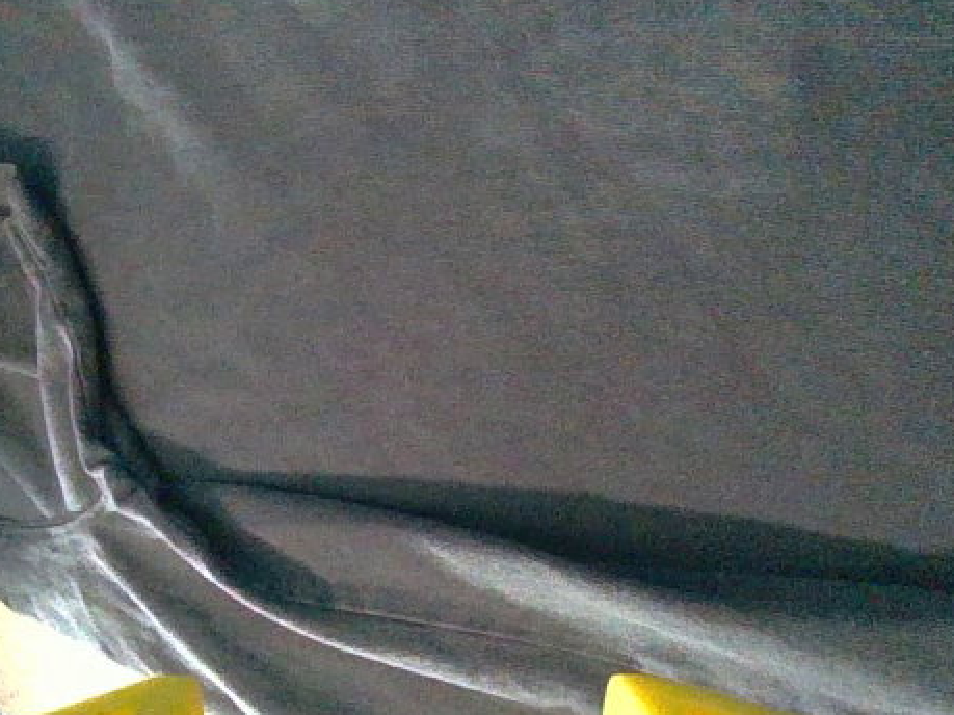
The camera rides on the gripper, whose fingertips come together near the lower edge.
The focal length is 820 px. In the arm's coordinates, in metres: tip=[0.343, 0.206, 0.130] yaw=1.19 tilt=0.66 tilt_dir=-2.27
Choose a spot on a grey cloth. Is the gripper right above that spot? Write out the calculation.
Grey cloth: at (435, 657)
Going straight down, the gripper lands at: (709, 451)
Error right in the image ≈ -0.075 m
Error up in the image ≈ -0.081 m
Image right, in the arm's axes = (cos(yaw), sin(yaw)) = (cos(1.19), sin(1.19)) = (0.372, 0.928)
Image up, in the arm's axes = (-sin(yaw), cos(yaw)) = (-0.928, 0.372)
Move = error right × image right + error up × image up = -0.075 × (0.372, 0.928) + (-0.081) × (-0.928, 0.372) = (0.047, -0.100) m
Goal = tip + move = (0.343, 0.206) + (0.047, -0.100) = (0.390, 0.106) m
Distance to move = √(0.047² + (-0.100)²) = 0.110 m
Lined up (within 0.02 m)? 0.110 ≥ 0.02, so no
